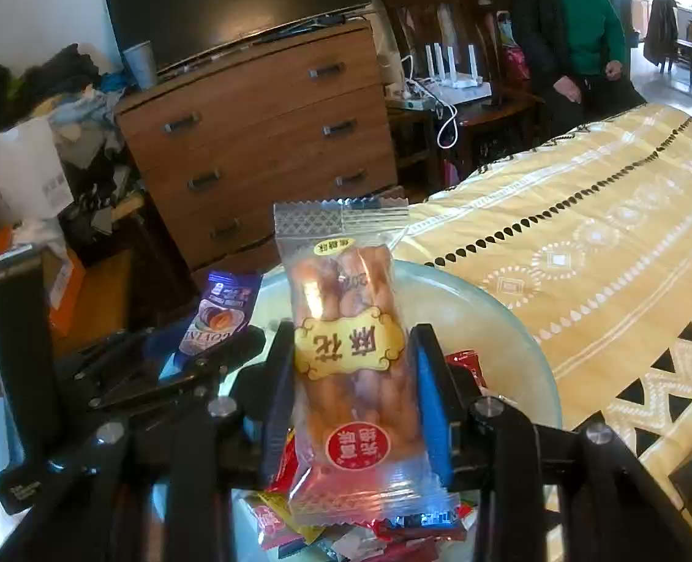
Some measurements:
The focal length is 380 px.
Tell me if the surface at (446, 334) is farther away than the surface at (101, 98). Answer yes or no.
no

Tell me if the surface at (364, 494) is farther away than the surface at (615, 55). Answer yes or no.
no

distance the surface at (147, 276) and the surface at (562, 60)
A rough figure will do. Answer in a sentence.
Going straight from the surface at (147, 276) to the surface at (562, 60) covers 168 centimeters.

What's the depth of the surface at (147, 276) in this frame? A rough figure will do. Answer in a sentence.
From where the picture was taken, the surface at (147, 276) is about 109 centimeters away.

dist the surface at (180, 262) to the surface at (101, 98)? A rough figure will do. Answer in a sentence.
A straight line from the surface at (180, 262) to the surface at (101, 98) would be 62 centimeters long.

